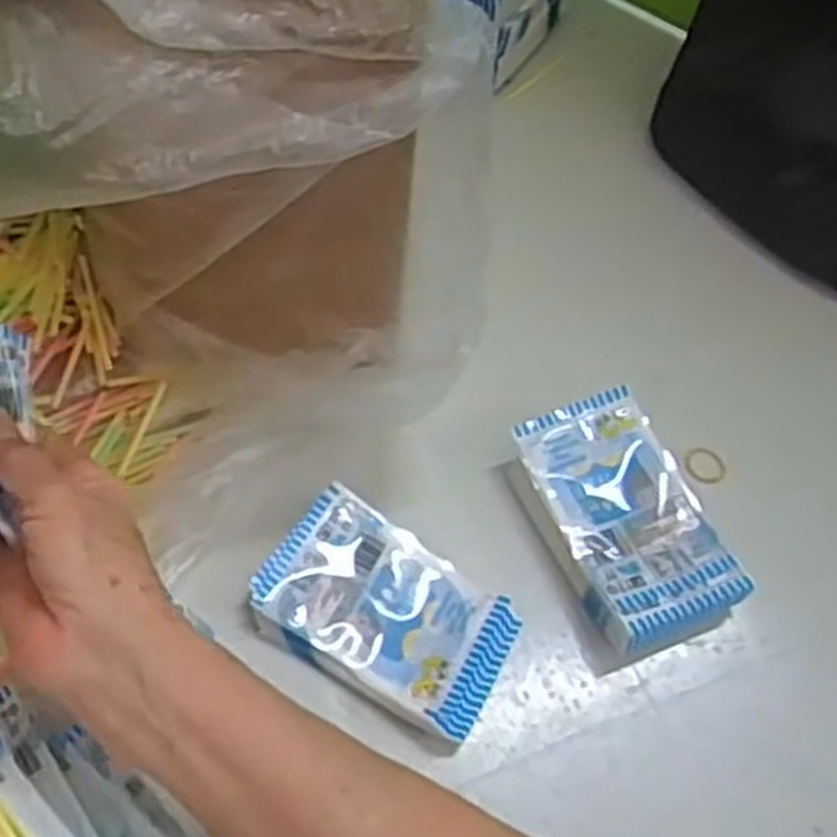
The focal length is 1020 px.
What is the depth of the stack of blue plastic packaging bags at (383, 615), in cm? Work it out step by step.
Opposite edges: (279, 543), (494, 690)
Actual size ≈ 12.3 cm
Size in the image = sqrt((494 - 279)^2 + (690 - 543)^2) = 260 px
Depth = focal length * actual size / size in the image = 1020 * 12.3 / 260 = 48.3 cm
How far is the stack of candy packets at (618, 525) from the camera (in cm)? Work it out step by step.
Opposite edges: (551, 411), (694, 637)
Actual size ≈ 13.3 cm
Size in the image = sqrt((694 - 551)^2 + (637 - 411)^2) = 267 px
Depth = focal length * actual size / size in the image = 1020 * 13.3 / 267 = 50.8 cm
